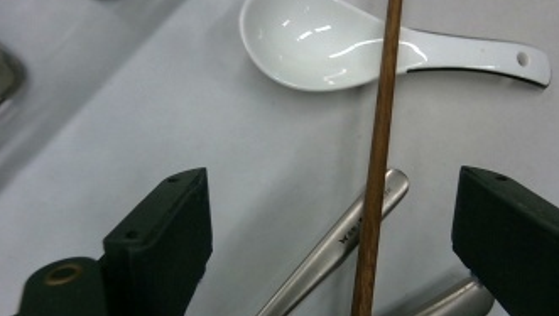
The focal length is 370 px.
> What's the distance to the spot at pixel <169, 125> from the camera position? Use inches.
5.9 inches.
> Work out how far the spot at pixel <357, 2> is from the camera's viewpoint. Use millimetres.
Somewhere near 161 millimetres.
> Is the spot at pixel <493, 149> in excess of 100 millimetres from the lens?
Yes
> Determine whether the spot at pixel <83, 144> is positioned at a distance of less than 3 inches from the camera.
No
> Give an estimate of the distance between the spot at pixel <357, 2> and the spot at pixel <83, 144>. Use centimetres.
Approximately 12.9 centimetres.
